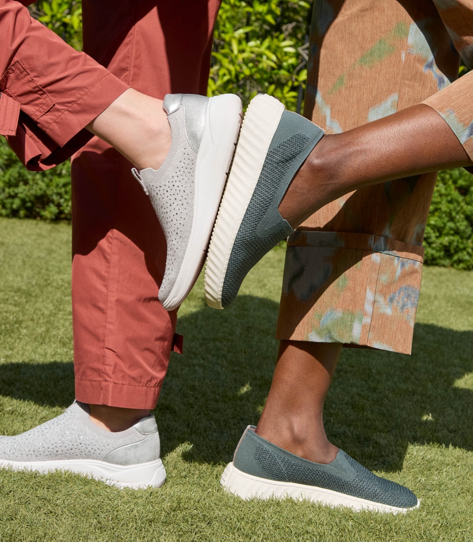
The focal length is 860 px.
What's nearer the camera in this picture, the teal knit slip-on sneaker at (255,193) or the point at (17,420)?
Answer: the teal knit slip-on sneaker at (255,193)
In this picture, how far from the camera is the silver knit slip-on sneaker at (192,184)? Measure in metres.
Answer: 1.049 m
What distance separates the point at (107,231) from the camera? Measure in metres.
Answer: 1.149 m
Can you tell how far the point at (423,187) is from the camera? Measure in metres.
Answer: 1.114 m
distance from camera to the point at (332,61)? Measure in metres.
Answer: 1.130 m
